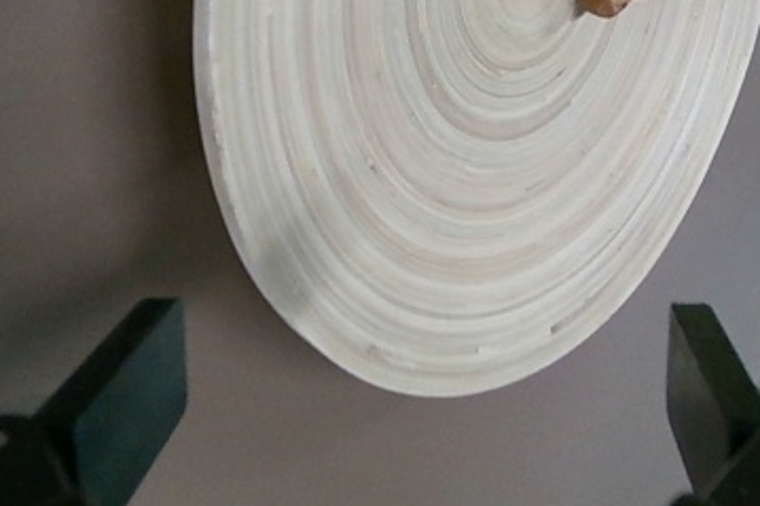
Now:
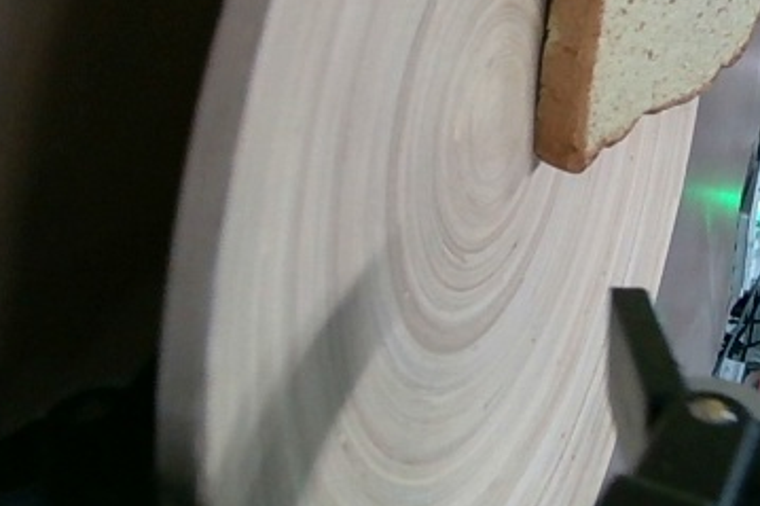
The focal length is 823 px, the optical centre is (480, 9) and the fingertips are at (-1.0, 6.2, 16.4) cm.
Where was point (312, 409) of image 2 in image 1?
[335, 132]
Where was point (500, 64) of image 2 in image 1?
out of view
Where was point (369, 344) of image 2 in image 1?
[395, 107]
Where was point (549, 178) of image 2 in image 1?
[597, 25]
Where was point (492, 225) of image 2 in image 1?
[530, 52]
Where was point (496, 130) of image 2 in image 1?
out of view
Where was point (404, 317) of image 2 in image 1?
[432, 100]
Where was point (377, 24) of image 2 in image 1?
out of view
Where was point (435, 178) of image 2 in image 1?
[459, 6]
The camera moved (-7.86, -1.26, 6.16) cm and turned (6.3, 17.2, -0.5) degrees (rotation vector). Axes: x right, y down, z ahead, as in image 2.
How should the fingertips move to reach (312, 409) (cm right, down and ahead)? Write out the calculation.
In image 1: (335, 132)
Lens distortion: small
With the camera's turn undone = (335, 132) rotated by (-6.3, -17.2, 0.5) degrees = (48, 243)
Disparity in x = 48 - 312 = -264 px
Pixels from centre = 48 - 480 = -432 px
Depth = (focal length * move right - pixels from centre * move ahead) / disparity = (823 * (-7.86) - (-432) * 6.16) / (-264) = (-6468.78 - (-2661.12)) / (-264) = -3807.66 / (-264) = 14.4 cm
Right of the camera = (x - centre x) * depth / focal length = (312 - 480) * 14.4 / 823 = -2.9 cm
Down from the camera = (y - centre y) * depth / focal length = (409 - 9) * 14.4 / 823 = 7.0 cm
Offset = (right, down, depth) - fingertips = (-2.9, 7.0, 14.4) - (-1.0, 6.2, 16.4) = (-1.9, 0.8, -2.0) cm
Would the fingertips close on that exact spot? yes
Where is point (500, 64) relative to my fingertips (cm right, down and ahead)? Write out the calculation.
In image 1: out of view, so can't triangulate
Depth ~ 23.3 cm
Right of the camera = (x - centre x) * depth / focal length = (500 - 480) * 23.3 / 823 = 0.6 cm
Down from the camera = (y - centre y) * depth / focal length = (64 - 9) * 23.3 / 823 = 1.6 cm
Offset = (right, down, depth) - fingertips = (0.6, 1.6, 23.3) - (-1.0, 6.2, 16.4) = (1.6, -4.6, 6.9) cm
Would the fingertips close on that exact spot? no
